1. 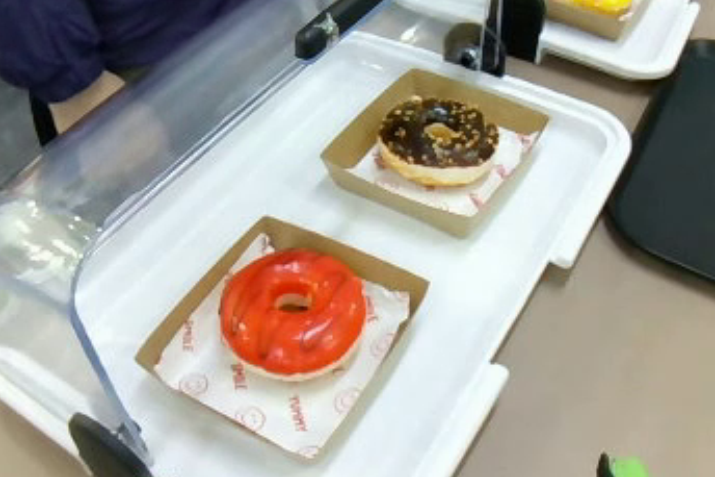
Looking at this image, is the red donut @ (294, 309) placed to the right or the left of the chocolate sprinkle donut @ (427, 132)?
left
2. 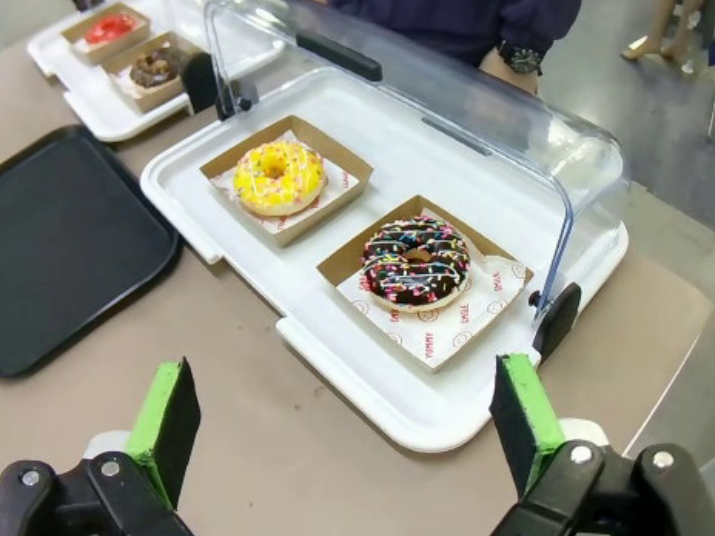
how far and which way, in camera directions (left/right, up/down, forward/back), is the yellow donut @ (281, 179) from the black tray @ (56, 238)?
right: 11 in, up: 3 in, back: 0 in
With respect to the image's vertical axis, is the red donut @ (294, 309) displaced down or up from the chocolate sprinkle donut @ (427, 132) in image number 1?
down
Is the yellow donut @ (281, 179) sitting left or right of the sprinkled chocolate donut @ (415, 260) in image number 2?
left
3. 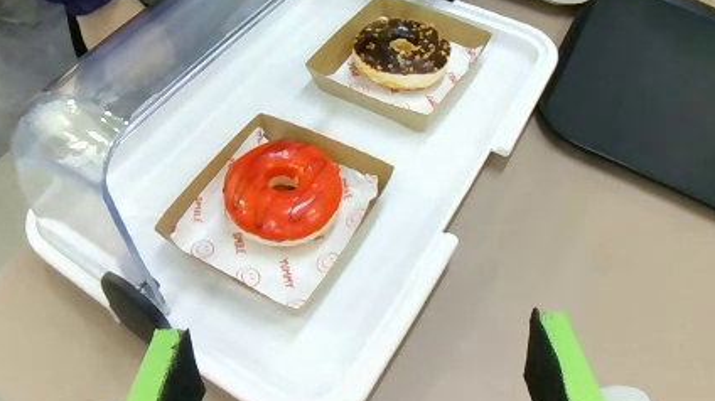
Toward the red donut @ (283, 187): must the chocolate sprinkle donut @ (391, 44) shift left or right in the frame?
left
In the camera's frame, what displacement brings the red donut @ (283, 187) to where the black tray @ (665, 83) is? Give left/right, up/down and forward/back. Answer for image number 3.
right: 16 in, up: 4 in, forward: 4 in
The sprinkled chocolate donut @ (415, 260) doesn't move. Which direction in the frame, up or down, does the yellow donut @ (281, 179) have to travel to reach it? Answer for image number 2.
down
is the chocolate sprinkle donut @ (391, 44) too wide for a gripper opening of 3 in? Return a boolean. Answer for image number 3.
true
